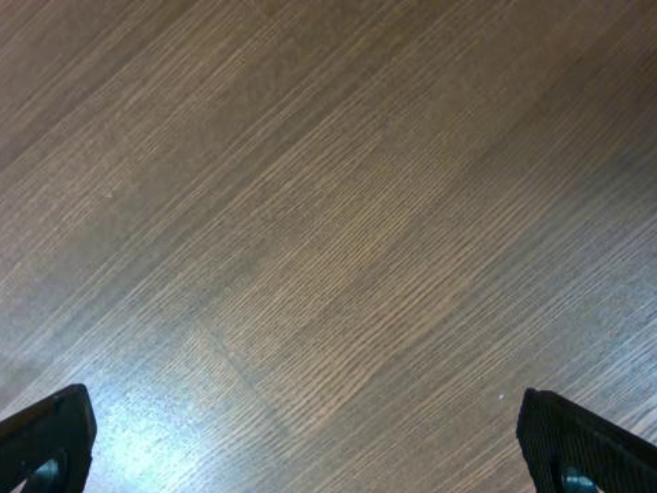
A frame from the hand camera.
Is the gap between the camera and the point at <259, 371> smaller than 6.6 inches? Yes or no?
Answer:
no
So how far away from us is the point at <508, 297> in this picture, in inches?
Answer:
10.6 inches
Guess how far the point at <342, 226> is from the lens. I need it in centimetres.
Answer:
28.1 centimetres
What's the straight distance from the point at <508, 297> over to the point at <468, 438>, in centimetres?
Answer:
8.8 centimetres
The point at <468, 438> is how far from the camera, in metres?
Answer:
0.268 metres
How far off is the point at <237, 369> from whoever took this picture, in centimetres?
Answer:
28.4 centimetres
